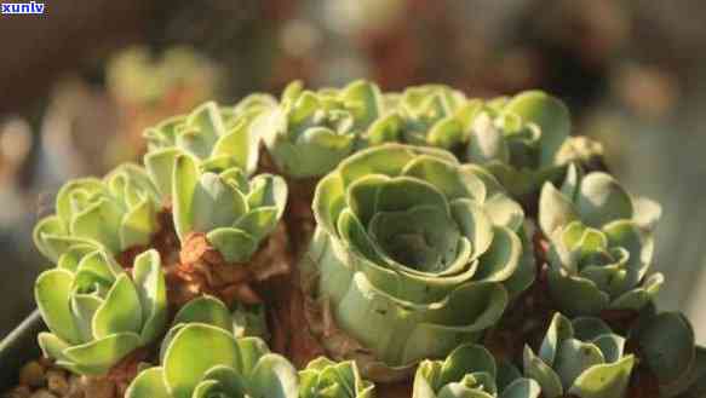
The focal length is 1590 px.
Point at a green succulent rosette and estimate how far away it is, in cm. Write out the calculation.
Location: (413, 253)
Edges: (391, 144), (435, 355)
Size in pixels = √((435 - 391)² + (355 - 144)²) = 216 px
True size ≈ 5.0 cm
Distance = focal length · true size / size in pixels = 1590 · 5.0 / 216 = 36.8 cm
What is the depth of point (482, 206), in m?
0.370
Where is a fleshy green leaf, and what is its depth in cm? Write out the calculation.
Location: (57, 304)
Edges: (47, 271), (67, 341)
Size in pixels = √((67 - 47)² + (341 - 271)²) = 73 px
True size ≈ 1.7 cm
Distance = focal length · true size / size in pixels = 1590 · 1.7 / 73 = 37.0 cm
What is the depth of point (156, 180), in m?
0.396
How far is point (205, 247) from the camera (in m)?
0.374
